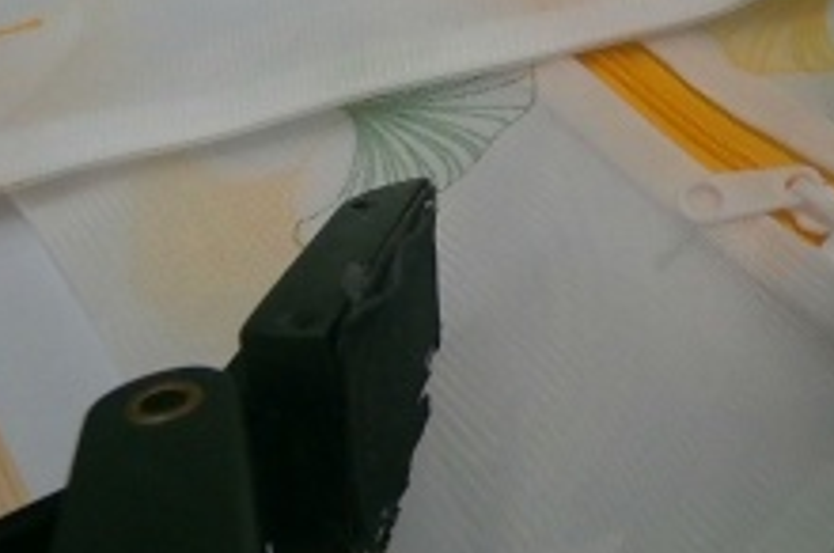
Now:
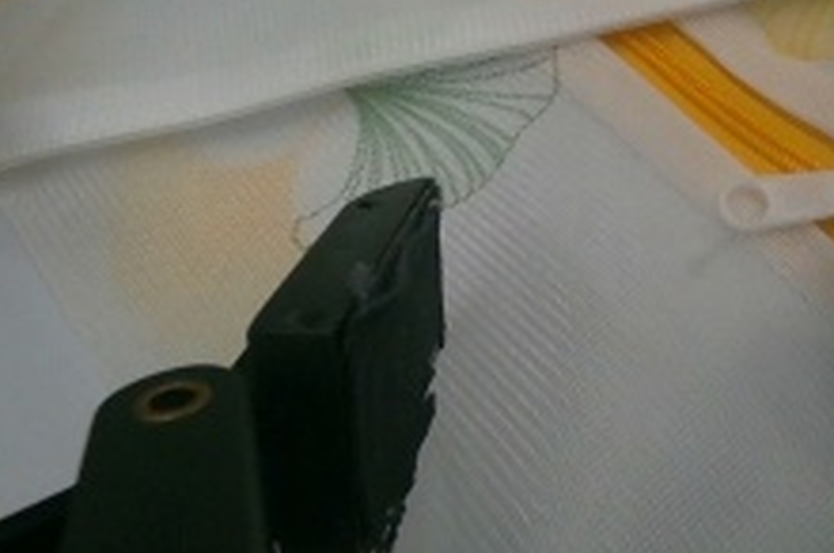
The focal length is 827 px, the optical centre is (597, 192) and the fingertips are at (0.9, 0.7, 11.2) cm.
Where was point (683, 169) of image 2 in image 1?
[647, 171]
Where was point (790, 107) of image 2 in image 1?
[743, 115]
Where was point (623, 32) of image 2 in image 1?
[595, 51]
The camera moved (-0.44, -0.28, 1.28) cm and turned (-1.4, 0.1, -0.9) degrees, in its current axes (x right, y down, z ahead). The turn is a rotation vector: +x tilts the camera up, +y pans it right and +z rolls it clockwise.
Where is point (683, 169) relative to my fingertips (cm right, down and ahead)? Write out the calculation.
Match in image 1: (647, 171)
Lens distortion: small
With the camera's turn undone = (647, 171) rotated by (1.4, -0.1, 0.9) degrees = (646, 152)
Shift in x = 646 − 683 = -37 px
Pixels from centre = 646 − 597 = 49 px
Depth = (focal length × move right − pixels from centre × move ahead) / shift = (827 × (-0.44) − 49 × 1.28) / (-37) = (-363.88 − 62.72) / (-37) = -426.6 / (-37) = 11.5 cm
Right of the camera = (x − centre x) × depth / focal length = (683 − 597) × 11.5 / 827 = 1.2 cm
Down from the camera = (y − centre y) × depth / focal length = (169 − 192) × 11.5 / 827 = -0.3 cm
Offset = (right, down, depth) − fingertips = (1.2, -0.3, 11.5) − (0.9, 0.7, 11.2) = (0.3, -1.0, 0.3) cm
If I closed now, would that point be between the fingertips? maybe
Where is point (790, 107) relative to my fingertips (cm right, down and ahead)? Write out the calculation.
Match in image 1: (743, 115)
Lens distortion: small
With the camera's turn undone = (743, 115) rotated by (1.4, -0.1, 0.9) degrees = (743, 97)
Shift in x = 743 − 790 = -47 px
Pixels from centre = 743 − 597 = 146 px
Depth = (focal length × move right − pixels from centre × move ahead) / shift = (827 × (-0.44) − 146 × 1.28) / (-47) = (-363.88 − 186.88) / (-47) = -550.76 / (-47) = 11.7 cm
Right of the camera = (x − centre x) × depth / focal length = (790 − 597) × 11.7 / 827 = 2.7 cm
Down from the camera = (y − centre y) × depth / focal length = (107 − 192) × 11.7 / 827 = -1.2 cm
Offset = (right, down, depth) − fingertips = (2.7, -1.2, 11.7) − (0.9, 0.7, 11.2) = (1.8, -1.9, 0.5) cm
If I closed now, would that point be between the fingertips? maybe
